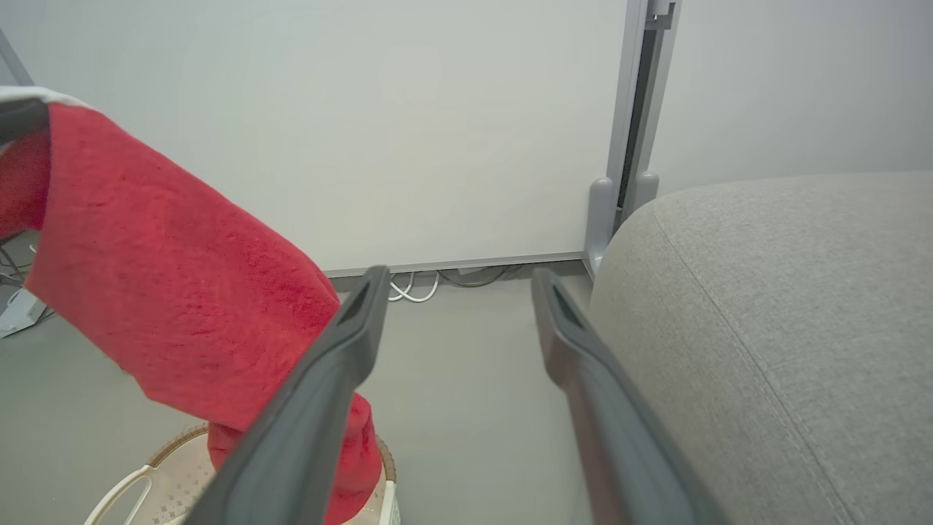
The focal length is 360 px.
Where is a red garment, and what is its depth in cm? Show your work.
Position in the image: (195, 296)
Opposite edges: (86, 335), (220, 194)
Size in pixels = sqrt((220 - 86)^2 + (335 - 194)^2) = 195 px
Actual size: about 7.5 cm
Depth = focal length * actual size / size in pixels = 360 * 7.5 / 195 = 13.8 cm
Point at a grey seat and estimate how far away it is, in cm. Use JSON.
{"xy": [762, 303], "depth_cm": 23.3}
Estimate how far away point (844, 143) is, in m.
0.589
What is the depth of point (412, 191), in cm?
65.8
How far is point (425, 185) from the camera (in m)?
0.650
